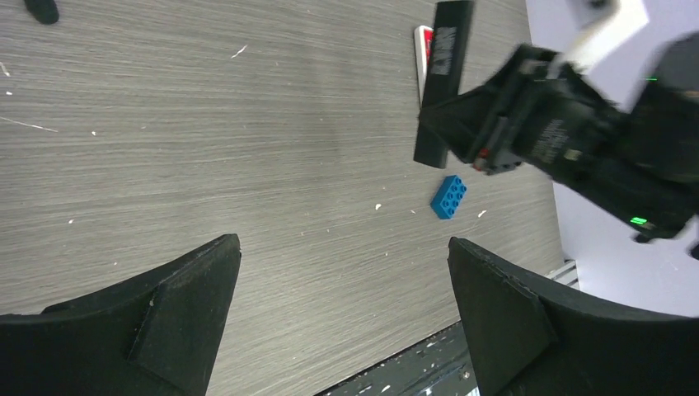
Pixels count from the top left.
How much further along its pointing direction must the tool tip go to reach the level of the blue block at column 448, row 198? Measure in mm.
254 mm.
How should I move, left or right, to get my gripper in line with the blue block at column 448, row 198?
Right.
